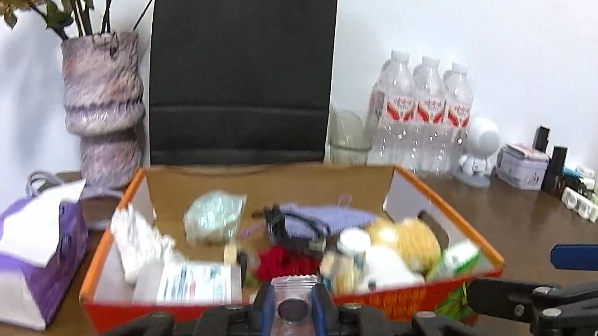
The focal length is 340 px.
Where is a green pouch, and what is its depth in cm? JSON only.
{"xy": [214, 217], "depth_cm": 33.9}
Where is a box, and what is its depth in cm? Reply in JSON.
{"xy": [114, 315], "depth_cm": 18.8}
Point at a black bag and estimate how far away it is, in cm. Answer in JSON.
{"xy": [242, 68], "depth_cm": 42.9}
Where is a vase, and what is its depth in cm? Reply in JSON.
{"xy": [104, 131], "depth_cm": 42.4}
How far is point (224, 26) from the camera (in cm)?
40.2
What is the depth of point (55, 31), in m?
0.34
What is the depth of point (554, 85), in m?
0.60
